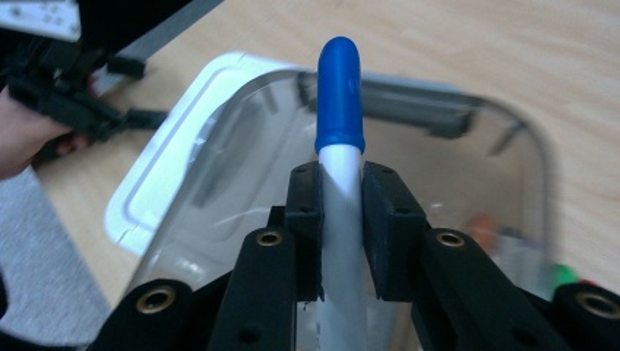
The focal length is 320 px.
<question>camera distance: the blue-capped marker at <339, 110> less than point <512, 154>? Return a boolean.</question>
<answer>true</answer>
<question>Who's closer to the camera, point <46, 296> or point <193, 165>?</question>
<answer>point <193, 165></answer>
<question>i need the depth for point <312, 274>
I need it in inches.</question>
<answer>3.2</answer>
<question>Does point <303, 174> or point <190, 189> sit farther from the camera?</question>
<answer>point <190, 189></answer>
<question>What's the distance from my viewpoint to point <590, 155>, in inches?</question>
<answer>10.4</answer>
